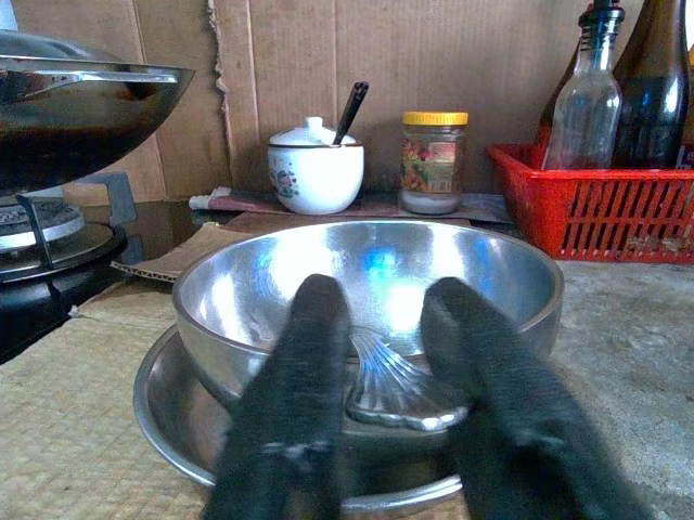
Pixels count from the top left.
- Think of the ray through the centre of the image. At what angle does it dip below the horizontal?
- ~21 degrees
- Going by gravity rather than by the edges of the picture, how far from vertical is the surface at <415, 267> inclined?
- ~27 degrees
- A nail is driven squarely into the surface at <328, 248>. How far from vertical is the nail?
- ~61 degrees
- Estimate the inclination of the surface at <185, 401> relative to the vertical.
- ~63 degrees
